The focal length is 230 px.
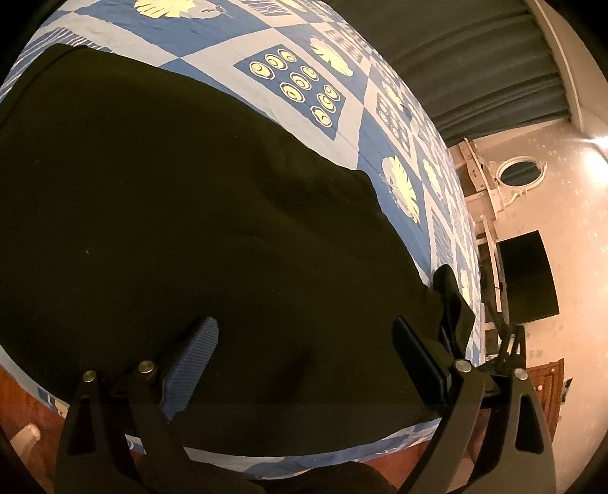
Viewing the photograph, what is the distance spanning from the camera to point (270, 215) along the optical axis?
14.1 cm

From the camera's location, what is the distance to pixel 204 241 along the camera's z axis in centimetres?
11.0

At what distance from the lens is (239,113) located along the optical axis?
136 mm

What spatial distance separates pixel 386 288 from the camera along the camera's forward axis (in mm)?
208

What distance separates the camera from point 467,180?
2.159 metres

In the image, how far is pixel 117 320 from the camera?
0.074 meters

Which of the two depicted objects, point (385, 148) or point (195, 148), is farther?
point (385, 148)

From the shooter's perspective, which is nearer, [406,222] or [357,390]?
[357,390]

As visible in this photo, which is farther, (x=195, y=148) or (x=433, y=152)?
(x=433, y=152)

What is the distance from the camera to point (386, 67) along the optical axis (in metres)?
0.877

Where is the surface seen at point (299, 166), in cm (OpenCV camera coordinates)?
(-0.4, -6.5, 16.4)

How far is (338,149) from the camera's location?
25.5 centimetres

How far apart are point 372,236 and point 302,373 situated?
0.137 meters

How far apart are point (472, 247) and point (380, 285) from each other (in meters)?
0.993

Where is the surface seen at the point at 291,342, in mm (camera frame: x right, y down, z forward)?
(-7, 52, 128)

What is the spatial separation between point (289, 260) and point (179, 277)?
0.219 ft

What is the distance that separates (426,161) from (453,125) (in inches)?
114.11
